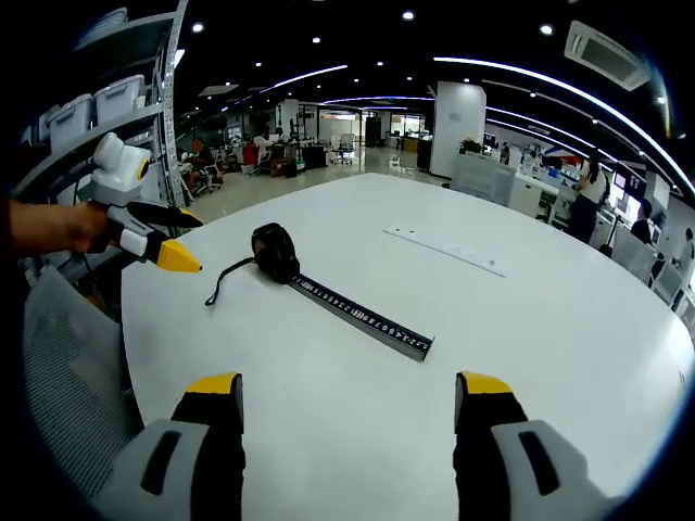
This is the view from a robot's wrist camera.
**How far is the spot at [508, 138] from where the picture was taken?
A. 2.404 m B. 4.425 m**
B. 4.425 m

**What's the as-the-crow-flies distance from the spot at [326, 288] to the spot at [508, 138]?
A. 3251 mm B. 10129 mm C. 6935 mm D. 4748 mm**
C. 6935 mm

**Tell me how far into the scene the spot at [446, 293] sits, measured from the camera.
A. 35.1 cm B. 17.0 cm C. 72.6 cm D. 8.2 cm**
A. 35.1 cm

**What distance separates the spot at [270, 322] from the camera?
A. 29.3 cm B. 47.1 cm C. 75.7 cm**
A. 29.3 cm

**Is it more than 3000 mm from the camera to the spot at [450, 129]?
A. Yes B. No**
A. Yes

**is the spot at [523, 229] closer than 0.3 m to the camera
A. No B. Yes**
A. No

